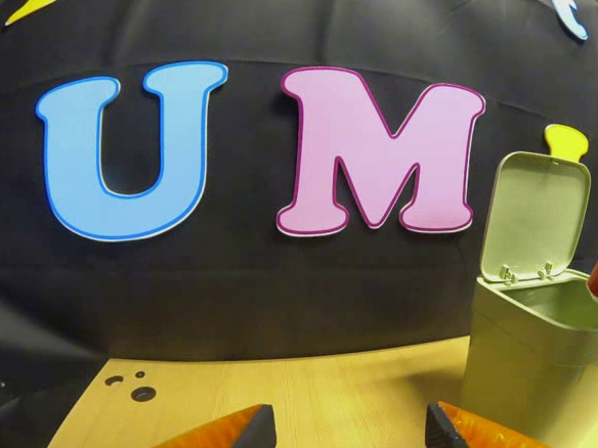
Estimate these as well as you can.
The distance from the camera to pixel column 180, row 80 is 42.9 cm.
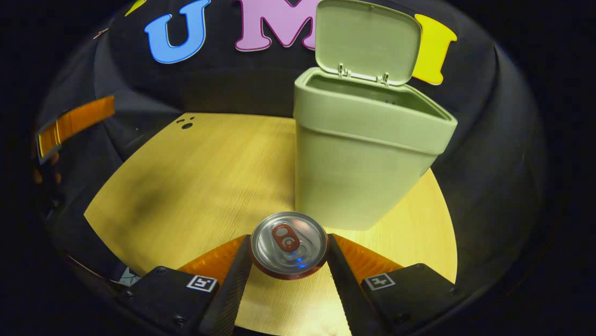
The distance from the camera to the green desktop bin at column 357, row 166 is 19.0 cm.
